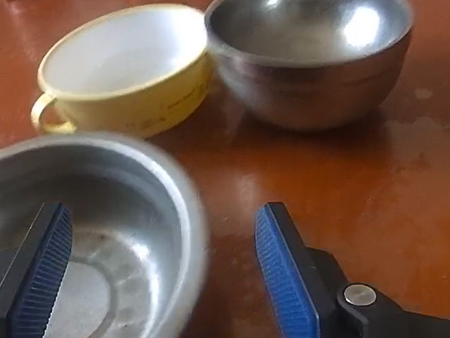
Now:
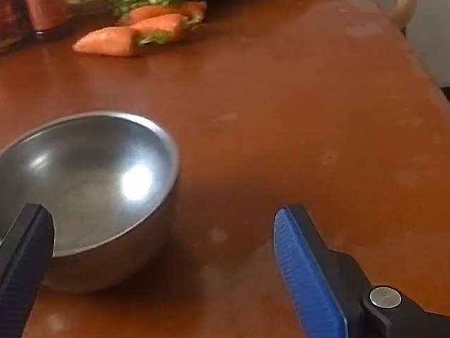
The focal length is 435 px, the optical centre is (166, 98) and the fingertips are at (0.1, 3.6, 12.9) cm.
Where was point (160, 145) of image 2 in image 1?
out of view
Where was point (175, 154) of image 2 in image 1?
[406, 7]
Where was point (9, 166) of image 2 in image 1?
[231, 6]
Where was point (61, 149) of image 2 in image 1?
out of view
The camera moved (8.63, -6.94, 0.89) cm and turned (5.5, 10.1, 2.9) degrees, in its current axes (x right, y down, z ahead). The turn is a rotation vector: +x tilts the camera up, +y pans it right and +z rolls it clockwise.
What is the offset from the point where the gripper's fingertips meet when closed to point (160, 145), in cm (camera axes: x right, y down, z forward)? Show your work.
Match in image 1: out of view, so can't triangulate
Estimated depth: about 24.6 cm
Right of the camera = (x - centre x) * depth / focal length = (160 - 166) * 24.6 / 435 = -0.3 cm
Down from the camera = (y - centre y) * depth / focal length = (145 - 98) * 24.6 / 435 = 2.7 cm
Offset = (right, down, depth) - fingertips = (-0.3, 2.7, 24.6) - (0.1, 3.6, 12.9) = (-0.4, -0.9, 11.7) cm
Is that point where the fingertips would close? no
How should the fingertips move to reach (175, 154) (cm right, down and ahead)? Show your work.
Match in image 1: (406, 7)
Lens distortion: too large to triangulate
Estimated depth: about 23.1 cm
Right of the camera = (x - centre x) * depth / focal length = (175 - 166) * 23.1 / 435 = 0.5 cm
Down from the camera = (y - centre y) * depth / focal length = (154 - 98) * 23.1 / 435 = 3.0 cm
Offset = (right, down, depth) - fingertips = (0.5, 3.0, 23.1) - (0.1, 3.6, 12.9) = (0.4, -0.6, 10.2) cm
Is that point where the fingertips would close? no
